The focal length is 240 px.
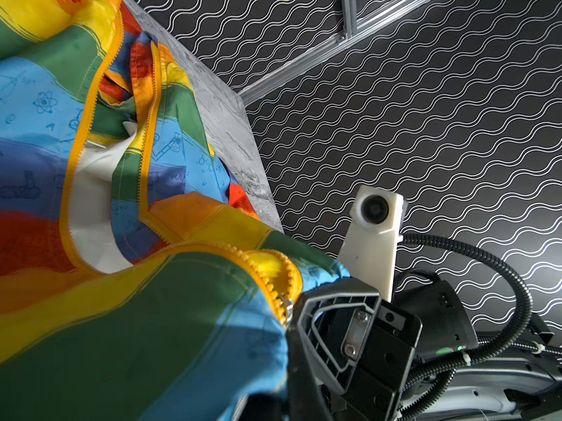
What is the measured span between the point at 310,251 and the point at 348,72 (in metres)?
0.711

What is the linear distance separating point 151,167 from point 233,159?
32.7 cm

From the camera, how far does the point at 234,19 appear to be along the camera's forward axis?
0.527 m

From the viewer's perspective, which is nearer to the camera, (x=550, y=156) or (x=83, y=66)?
(x=83, y=66)

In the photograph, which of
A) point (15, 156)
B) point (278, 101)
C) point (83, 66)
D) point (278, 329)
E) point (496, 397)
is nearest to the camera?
point (278, 329)

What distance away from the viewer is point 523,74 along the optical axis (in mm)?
542

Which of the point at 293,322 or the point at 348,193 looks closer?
the point at 293,322

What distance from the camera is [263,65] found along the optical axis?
0.687m

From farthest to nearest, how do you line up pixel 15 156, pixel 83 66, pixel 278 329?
pixel 83 66
pixel 15 156
pixel 278 329

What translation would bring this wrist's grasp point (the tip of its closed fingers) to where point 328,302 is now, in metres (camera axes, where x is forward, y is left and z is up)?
(0.041, -0.026, -0.003)

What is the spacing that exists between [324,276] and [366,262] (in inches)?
2.54

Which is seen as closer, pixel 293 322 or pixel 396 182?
pixel 293 322

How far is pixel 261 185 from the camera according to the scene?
0.681m

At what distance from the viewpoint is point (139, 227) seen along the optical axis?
0.765ft

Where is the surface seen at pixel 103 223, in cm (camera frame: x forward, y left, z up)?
(23.4, 17.3, -1.1)

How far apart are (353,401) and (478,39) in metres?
0.825

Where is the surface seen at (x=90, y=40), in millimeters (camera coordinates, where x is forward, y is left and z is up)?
(191, 157, 131)

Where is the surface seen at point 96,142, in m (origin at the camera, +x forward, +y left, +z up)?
(0.235, 0.183, 0.064)

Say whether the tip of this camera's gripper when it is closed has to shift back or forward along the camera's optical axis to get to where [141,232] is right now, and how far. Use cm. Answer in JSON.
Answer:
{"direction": "forward", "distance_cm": 13.4}

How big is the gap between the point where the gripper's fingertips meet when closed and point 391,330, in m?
0.114

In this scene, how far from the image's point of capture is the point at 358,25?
0.643 m

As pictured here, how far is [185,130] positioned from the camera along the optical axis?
0.278 m

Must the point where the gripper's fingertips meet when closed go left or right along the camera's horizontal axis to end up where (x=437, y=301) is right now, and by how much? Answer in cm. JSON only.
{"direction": "right", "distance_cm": 14.5}

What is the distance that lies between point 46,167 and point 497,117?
837 mm

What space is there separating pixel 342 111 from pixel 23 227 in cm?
71.6

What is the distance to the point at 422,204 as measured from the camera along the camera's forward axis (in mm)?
619

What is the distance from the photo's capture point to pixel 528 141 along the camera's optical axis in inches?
21.15
